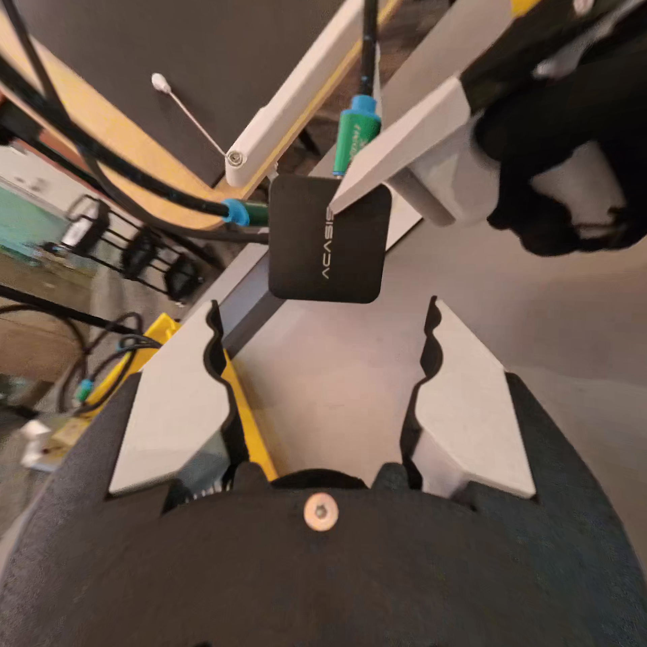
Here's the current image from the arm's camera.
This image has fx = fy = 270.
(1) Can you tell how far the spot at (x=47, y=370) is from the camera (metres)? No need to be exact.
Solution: approximately 2.61 metres
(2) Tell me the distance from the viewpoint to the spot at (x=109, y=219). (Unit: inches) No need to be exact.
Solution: approximately 60 inches
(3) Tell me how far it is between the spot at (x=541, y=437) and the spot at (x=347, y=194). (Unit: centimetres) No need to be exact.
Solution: approximately 11 centimetres
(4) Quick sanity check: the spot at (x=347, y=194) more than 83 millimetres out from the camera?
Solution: yes
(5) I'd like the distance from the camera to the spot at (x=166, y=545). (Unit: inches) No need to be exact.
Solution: approximately 2 inches
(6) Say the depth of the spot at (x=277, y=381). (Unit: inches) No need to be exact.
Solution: approximately 13 inches
